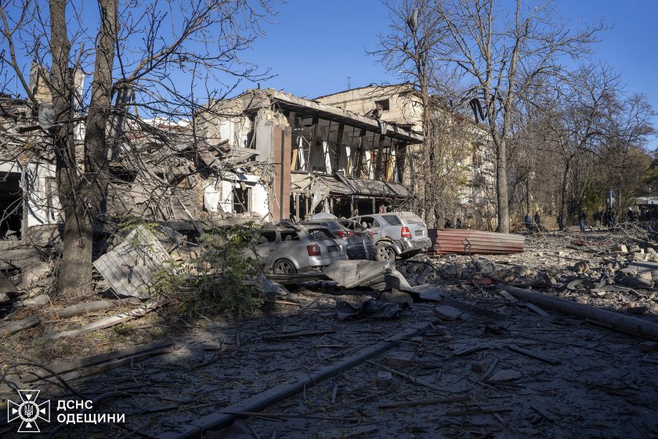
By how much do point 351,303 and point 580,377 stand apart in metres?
4.52

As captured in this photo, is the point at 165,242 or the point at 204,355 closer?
the point at 204,355

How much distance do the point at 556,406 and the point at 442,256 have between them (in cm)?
1330

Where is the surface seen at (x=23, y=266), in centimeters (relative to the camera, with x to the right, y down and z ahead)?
(-588, 90, 921)

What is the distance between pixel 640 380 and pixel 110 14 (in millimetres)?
9183

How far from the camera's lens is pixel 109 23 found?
7988mm

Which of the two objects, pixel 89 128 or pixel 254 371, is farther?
pixel 89 128

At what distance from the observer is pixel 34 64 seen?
8711 millimetres

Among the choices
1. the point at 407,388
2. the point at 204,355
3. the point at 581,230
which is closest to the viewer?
the point at 407,388

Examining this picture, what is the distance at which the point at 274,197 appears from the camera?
2323 centimetres

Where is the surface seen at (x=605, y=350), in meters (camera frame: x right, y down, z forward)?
(3.34, 1.58, 5.77)

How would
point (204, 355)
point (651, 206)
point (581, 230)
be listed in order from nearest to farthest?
point (204, 355) < point (581, 230) < point (651, 206)

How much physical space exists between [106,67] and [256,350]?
5.72 m

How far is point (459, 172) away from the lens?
32.7 meters

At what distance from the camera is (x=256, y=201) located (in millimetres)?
22531

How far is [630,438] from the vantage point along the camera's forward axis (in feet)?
11.5

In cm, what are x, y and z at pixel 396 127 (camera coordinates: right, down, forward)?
(455, -618, 3206)

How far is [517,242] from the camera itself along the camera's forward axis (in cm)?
1817

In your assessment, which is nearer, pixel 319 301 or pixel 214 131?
pixel 319 301

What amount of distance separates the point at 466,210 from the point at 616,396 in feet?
110

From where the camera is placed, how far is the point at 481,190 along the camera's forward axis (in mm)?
41906

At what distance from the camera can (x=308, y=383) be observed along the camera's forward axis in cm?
474

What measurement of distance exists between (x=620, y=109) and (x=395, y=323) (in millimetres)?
38838
